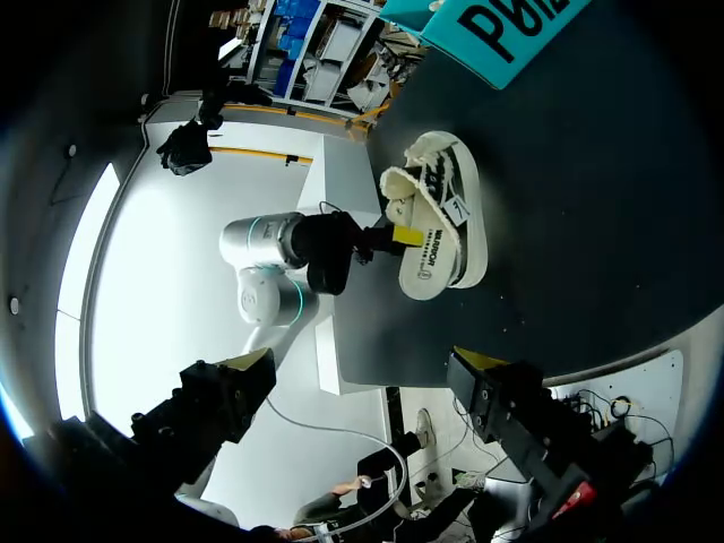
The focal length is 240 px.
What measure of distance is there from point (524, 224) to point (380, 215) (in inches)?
14.67

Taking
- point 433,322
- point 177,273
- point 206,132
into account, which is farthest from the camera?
point 177,273

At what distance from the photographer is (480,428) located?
6.8 cm

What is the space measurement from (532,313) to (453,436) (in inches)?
53.54

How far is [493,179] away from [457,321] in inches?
8.37

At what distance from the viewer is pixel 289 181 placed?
1.888 m

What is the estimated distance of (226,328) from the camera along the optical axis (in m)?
1.382

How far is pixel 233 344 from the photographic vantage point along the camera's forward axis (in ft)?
4.493

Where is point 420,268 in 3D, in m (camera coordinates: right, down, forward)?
(0.070, -0.001, 0.295)

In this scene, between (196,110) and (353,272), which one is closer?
(353,272)

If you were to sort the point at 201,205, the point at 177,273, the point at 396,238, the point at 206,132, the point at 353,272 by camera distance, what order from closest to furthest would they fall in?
the point at 396,238, the point at 353,272, the point at 206,132, the point at 177,273, the point at 201,205

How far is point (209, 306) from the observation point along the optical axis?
4.502 feet

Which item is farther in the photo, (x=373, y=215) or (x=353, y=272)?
(x=353, y=272)

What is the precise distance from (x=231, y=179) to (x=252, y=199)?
29.7 centimetres

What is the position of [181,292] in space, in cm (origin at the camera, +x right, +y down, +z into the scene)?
(-128.0, 16.3, 130.4)

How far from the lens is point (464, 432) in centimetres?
104.5

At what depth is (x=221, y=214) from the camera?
157.7cm

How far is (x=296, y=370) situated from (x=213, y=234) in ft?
3.816

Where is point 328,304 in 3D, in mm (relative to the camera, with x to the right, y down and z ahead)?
(-263, 263, 1730)

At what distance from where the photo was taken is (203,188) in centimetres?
155.3

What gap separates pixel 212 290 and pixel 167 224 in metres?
0.684

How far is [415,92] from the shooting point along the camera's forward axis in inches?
17.37
